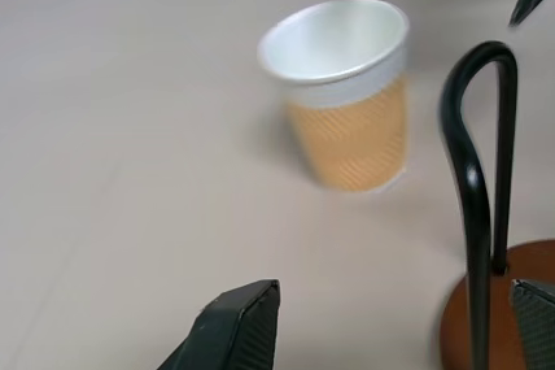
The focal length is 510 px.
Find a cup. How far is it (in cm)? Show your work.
Pixel: (335, 55)
Edges: (331, 185), (333, 1)
Size in the image = sqrt((333 - 331)**2 + (185 - 1)**2) = 184 px
Real size ~ 9.8 cm
Distance from the camera = focal length * real size / size in the image = 510 * 9.8 / 184 = 27.2 cm
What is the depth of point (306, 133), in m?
0.265
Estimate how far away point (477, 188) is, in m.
0.114
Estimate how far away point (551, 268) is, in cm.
23.0
